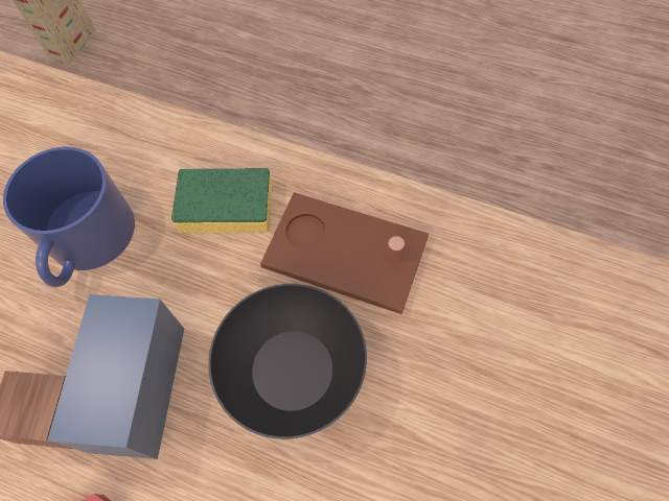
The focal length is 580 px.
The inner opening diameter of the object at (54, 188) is 8 cm.
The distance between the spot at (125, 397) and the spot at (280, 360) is 14 cm.
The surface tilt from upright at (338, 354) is 42°.
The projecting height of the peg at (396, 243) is 2 cm.
